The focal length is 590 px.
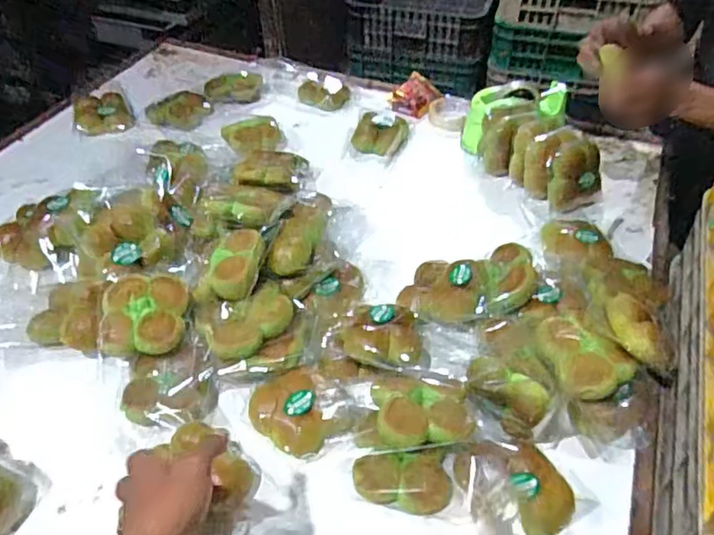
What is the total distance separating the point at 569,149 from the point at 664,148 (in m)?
0.25

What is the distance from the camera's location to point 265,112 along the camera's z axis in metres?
1.19

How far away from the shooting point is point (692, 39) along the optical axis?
1.12 metres

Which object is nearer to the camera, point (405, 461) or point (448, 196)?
point (405, 461)

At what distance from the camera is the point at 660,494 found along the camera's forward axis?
2.131 feet

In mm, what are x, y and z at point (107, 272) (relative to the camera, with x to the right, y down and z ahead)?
(-344, 7, 815)

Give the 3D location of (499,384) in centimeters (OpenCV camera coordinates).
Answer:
(15.6, 12.9, 64.9)

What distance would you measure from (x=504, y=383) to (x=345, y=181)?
528 millimetres

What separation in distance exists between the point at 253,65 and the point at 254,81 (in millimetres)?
122

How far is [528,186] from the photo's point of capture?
38.89 inches

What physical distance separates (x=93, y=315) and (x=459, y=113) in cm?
79.7

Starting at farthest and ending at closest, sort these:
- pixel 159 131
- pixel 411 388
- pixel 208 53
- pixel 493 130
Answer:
pixel 208 53, pixel 159 131, pixel 493 130, pixel 411 388

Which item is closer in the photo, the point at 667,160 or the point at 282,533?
the point at 282,533

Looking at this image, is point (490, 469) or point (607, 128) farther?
point (607, 128)

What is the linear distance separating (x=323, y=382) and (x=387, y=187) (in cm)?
45.0

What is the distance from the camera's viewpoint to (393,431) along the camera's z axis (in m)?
0.63

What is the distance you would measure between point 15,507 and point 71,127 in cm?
74.0

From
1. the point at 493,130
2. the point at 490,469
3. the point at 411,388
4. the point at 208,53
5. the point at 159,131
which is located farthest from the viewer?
the point at 208,53

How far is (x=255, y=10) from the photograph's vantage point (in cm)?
146.1

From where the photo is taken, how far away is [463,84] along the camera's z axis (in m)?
1.71

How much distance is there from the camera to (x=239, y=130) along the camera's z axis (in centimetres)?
110.0

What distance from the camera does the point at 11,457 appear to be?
68.4 centimetres

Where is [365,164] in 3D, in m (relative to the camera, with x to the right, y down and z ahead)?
(0.016, -0.186, 1.072)
